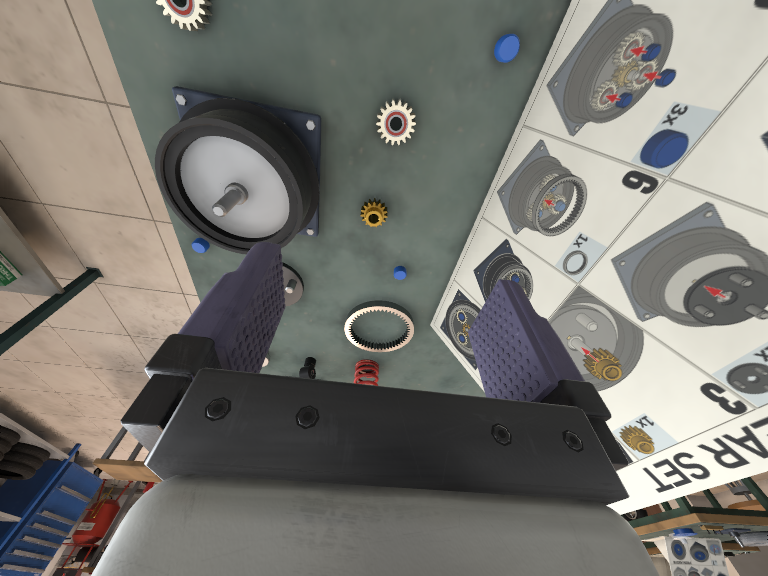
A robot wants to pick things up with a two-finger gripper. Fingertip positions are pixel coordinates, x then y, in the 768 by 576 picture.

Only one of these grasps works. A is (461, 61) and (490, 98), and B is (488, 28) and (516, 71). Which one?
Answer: B

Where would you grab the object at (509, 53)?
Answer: [[498, 78], [511, 17]]

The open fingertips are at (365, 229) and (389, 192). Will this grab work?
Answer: Yes

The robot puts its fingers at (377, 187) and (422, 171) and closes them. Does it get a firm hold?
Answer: No

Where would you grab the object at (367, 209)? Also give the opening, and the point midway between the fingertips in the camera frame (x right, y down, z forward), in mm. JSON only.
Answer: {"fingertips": [[341, 211], [405, 212]], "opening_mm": 79, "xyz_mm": [-13, -95, 345]}

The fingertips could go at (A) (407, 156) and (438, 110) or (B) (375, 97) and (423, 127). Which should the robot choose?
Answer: B

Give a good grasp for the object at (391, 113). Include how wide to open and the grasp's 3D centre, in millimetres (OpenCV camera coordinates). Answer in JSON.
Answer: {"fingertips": [[366, 126], [425, 116]], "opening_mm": 61, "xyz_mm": [12, -170, 283]}

